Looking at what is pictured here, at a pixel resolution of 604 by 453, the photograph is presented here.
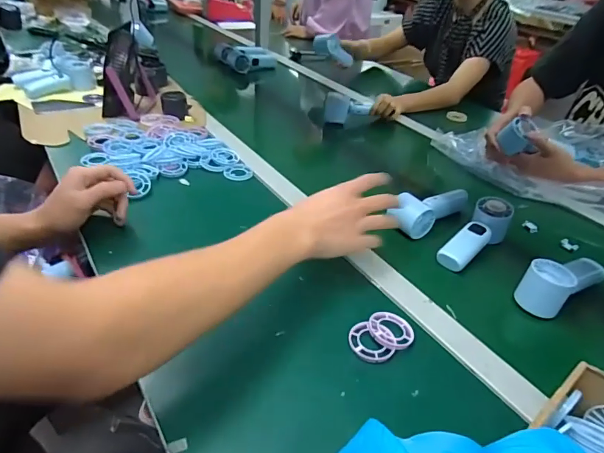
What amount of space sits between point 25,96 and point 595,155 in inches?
50.27

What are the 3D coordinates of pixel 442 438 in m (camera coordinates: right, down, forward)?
(0.094, 0.141, 0.275)

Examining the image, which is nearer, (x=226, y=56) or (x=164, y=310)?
(x=164, y=310)

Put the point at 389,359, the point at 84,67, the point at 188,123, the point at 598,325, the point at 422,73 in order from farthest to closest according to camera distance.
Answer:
1. the point at 422,73
2. the point at 84,67
3. the point at 188,123
4. the point at 598,325
5. the point at 389,359

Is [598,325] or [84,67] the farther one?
[84,67]

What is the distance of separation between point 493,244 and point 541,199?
0.185 meters

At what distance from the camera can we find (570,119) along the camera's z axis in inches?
37.76

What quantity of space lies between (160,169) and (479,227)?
0.536 m

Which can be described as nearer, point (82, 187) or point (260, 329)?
point (260, 329)

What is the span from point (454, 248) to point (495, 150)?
0.991 ft

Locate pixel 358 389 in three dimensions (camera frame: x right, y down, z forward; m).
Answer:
(0.057, 0.164, 0.418)

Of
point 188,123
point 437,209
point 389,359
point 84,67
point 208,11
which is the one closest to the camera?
point 389,359

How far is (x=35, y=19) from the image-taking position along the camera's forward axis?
1618mm

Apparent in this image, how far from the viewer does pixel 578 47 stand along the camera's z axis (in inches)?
36.30

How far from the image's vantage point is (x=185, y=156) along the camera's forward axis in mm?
773

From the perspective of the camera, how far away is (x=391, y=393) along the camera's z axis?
41.4cm

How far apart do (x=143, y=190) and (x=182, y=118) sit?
301 millimetres

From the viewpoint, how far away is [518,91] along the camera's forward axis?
0.965 meters

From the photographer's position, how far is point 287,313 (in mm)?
488

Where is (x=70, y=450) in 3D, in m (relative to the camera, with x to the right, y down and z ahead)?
(-0.371, 0.359, 0.677)

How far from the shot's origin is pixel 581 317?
514 mm

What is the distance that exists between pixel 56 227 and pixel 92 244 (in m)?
0.051

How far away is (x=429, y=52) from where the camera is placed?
136.5cm
